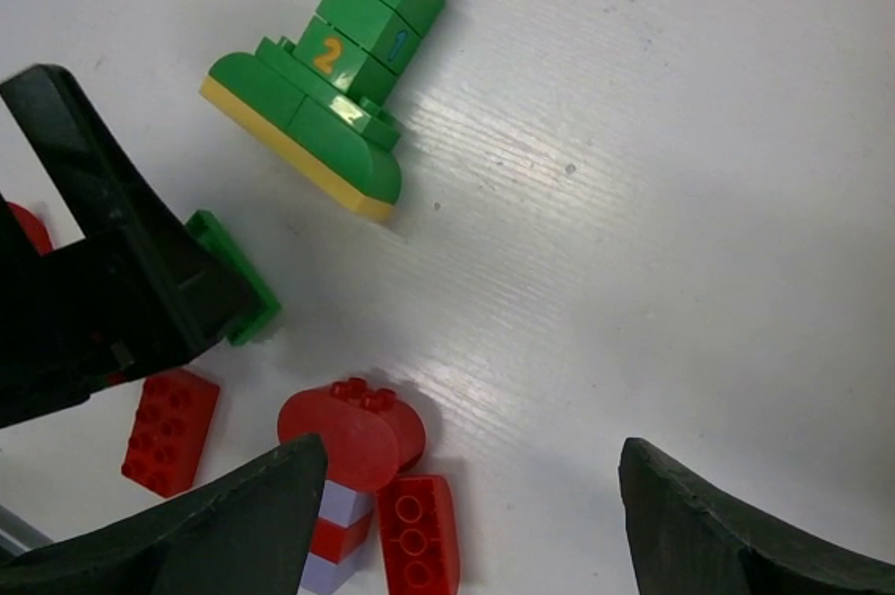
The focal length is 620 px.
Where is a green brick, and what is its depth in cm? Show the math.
Position in the image: (326, 51)
Endpoints: (332, 83), (358, 46)
Span in the image = √((358 − 332)² + (83 − 46)²) = 45 px
Actual span ≈ 1.9 cm
Distance from the camera = focal length × actual span / span in the image = 620 × 1.9 / 45 = 26.2 cm
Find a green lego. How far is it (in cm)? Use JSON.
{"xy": [243, 331], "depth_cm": 28.5}
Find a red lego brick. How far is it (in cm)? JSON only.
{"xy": [180, 400], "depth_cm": 31.3}
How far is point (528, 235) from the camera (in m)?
0.279
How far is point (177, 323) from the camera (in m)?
0.211
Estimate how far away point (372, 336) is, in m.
0.304
